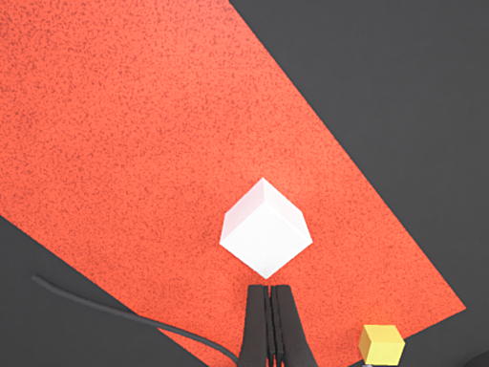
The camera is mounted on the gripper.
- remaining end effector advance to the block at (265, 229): 5cm
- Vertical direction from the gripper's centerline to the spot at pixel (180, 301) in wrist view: down
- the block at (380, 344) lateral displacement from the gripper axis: right by 11cm
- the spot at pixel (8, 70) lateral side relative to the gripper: left
